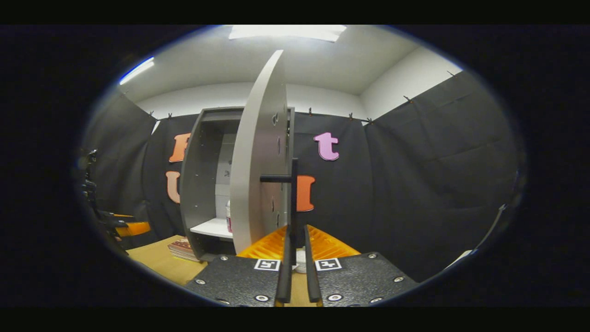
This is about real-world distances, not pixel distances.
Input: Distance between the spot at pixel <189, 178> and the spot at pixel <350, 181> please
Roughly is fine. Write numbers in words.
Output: one hundred five centimetres
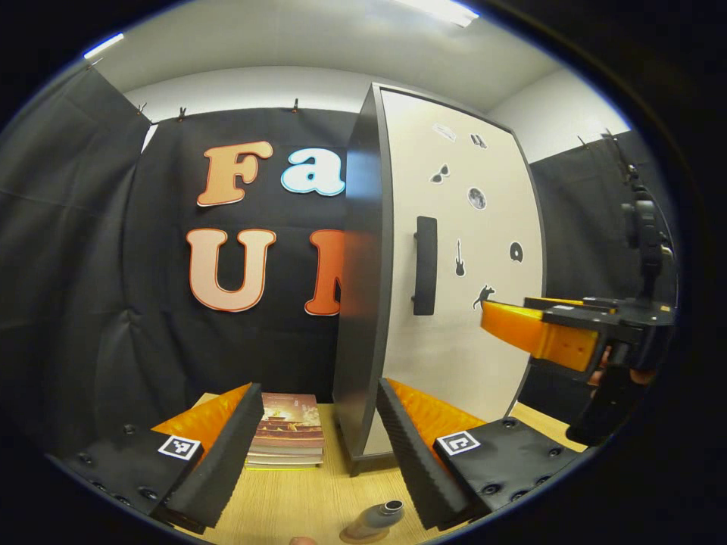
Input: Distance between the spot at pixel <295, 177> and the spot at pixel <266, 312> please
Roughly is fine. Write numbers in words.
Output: fifty-three centimetres
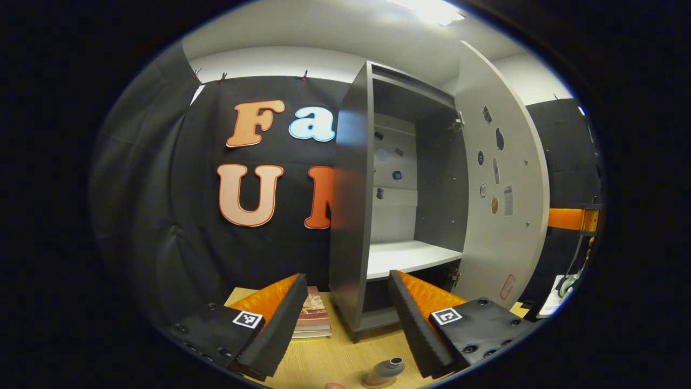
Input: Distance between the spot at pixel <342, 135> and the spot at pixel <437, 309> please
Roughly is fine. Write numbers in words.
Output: fifty-eight centimetres
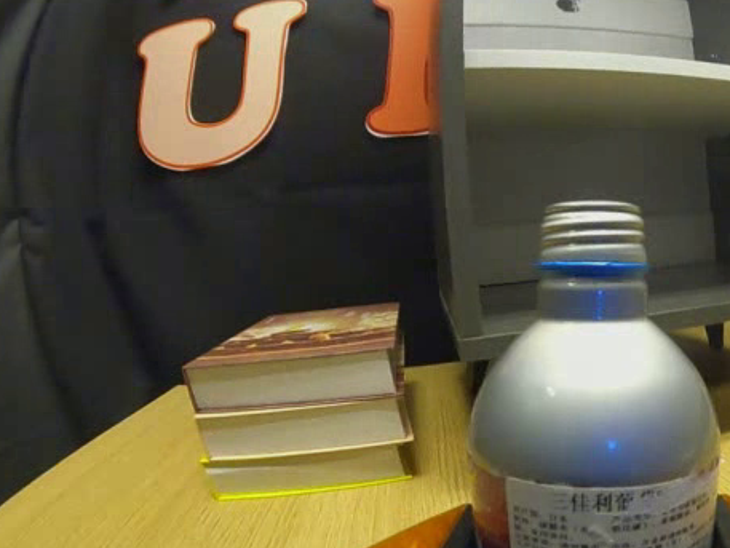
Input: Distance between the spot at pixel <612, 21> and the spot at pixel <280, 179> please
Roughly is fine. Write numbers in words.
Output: fifty-three centimetres
